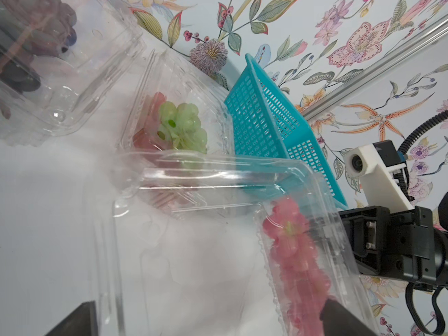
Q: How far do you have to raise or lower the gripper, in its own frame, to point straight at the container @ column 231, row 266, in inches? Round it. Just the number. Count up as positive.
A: -5
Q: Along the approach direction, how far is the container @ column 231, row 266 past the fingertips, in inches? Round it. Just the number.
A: 6
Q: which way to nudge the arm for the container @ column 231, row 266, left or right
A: right
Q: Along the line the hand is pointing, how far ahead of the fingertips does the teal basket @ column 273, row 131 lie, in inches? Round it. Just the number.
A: 11
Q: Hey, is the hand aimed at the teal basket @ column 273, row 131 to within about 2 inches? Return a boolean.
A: False
